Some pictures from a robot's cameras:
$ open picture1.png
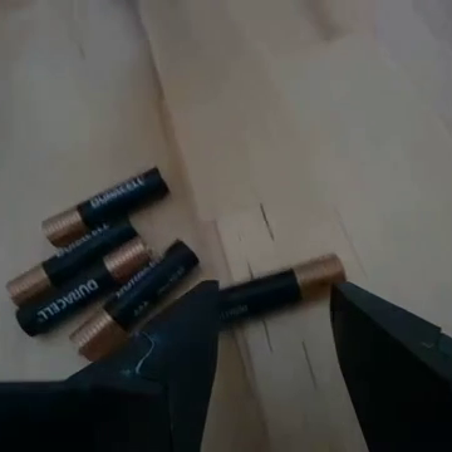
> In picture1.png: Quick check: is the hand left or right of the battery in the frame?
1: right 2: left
1
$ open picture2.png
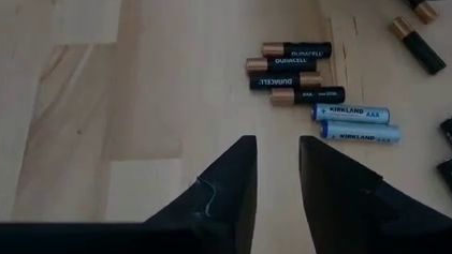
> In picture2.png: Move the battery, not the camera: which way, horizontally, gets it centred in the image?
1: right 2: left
2
